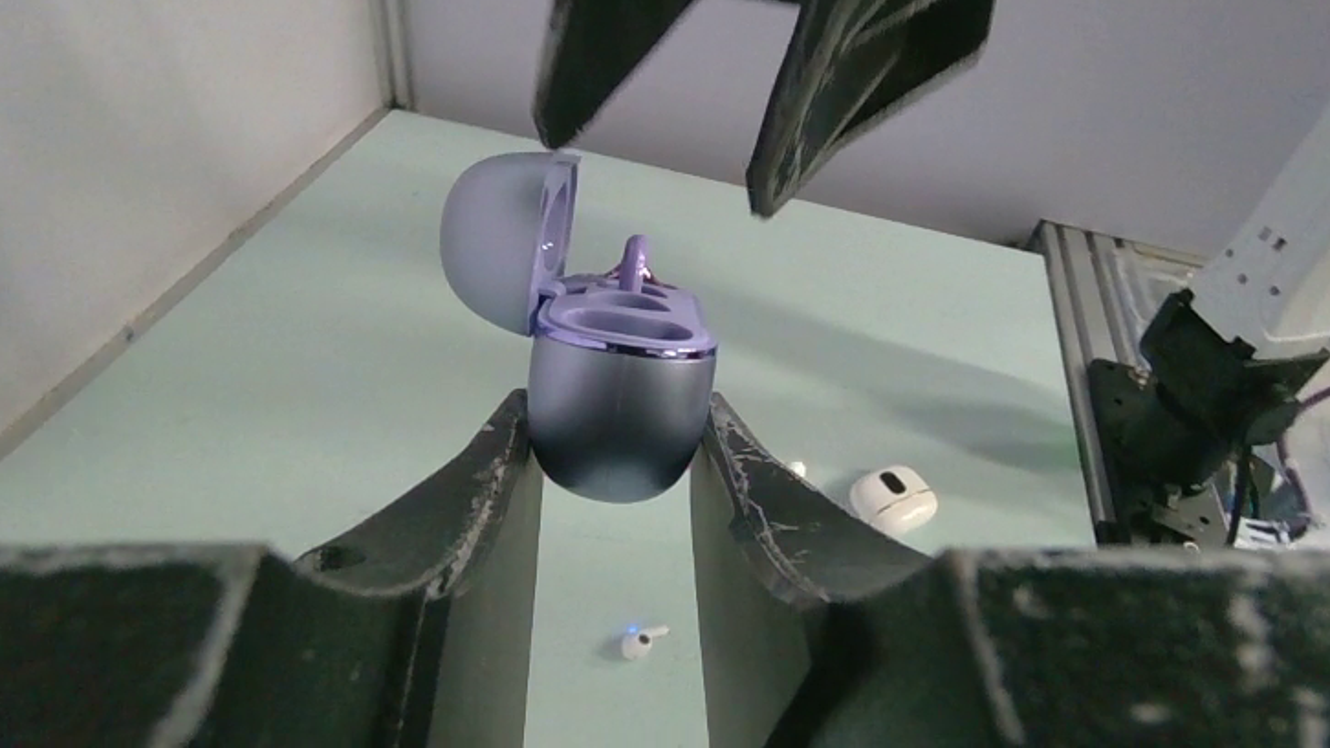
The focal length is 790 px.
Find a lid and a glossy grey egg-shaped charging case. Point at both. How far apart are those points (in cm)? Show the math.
Lid: at (504, 233), depth ≈ 11.2 cm
Glossy grey egg-shaped charging case: at (623, 352), depth ≈ 10.6 cm
Offset across the image ≈ 2.4 cm
Depth offset = 11.2 - 10.6 = 0.6 cm
Distance = √(offset across the image² + depth offset²) = √(2.4² + 0.6²) = 2.5 cm
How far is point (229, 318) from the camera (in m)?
0.619
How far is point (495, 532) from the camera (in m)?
0.083
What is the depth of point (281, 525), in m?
0.487
